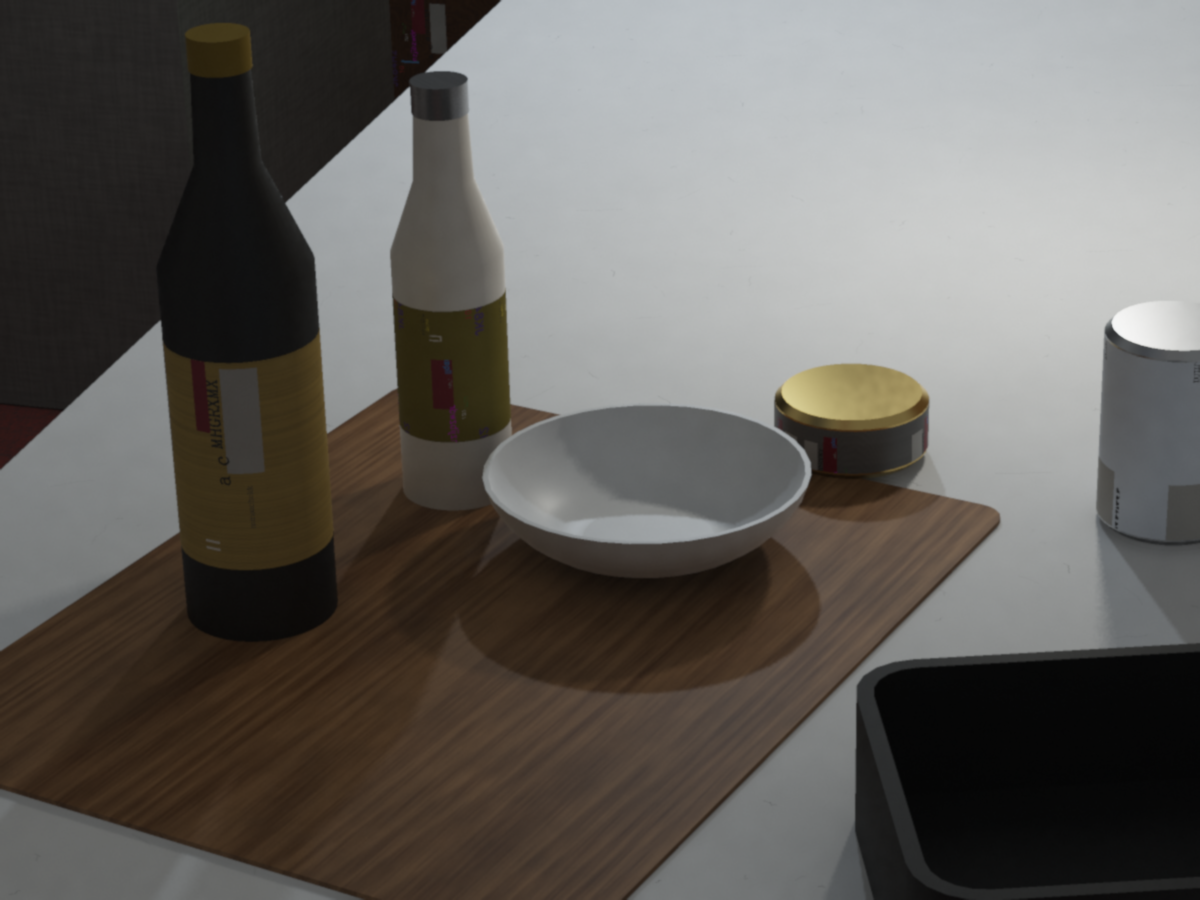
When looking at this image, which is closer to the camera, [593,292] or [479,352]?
[479,352]

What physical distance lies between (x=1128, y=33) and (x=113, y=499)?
1.035m

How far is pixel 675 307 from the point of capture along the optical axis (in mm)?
1942

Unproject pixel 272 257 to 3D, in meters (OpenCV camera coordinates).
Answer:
(-0.154, -0.091, 1.483)

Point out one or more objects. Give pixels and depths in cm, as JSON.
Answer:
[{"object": "can", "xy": [855, 419], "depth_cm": 169.4}]

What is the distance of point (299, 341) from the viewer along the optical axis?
150.4 centimetres

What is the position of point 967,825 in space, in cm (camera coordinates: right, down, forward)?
(16.2, 16.5, 138.4)

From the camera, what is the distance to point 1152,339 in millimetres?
1599

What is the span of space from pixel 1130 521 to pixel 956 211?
1.614 ft

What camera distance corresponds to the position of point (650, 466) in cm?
169.5

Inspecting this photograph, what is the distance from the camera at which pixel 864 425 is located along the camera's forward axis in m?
1.692

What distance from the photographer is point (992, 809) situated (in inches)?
54.96

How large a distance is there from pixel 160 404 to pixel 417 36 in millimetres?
2504

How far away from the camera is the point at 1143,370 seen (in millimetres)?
1593

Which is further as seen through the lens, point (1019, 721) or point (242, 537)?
point (242, 537)

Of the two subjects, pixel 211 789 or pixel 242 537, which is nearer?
pixel 211 789

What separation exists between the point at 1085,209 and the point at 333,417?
22.22 inches

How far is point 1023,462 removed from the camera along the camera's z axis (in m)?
1.728
